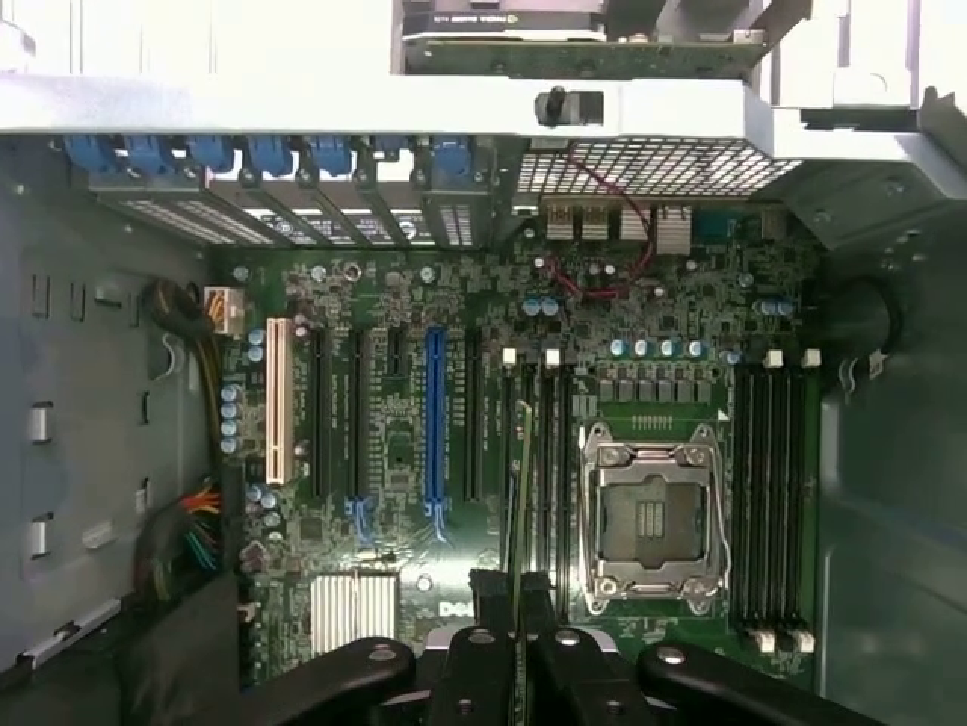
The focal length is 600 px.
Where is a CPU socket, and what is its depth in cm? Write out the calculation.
Position in the image: (653, 521)
Opposite edges: (654, 443), (654, 596)
Size in the image = 596 − 443 = 153 px
Physical size ≈ 8.2 cm
Distance from the camera = focal length × physical size ÷ size in the image = 600 × 8.2 ÷ 153 = 32.2 cm
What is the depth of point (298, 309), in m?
0.319
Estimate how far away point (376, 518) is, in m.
0.320
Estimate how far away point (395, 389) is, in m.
0.319
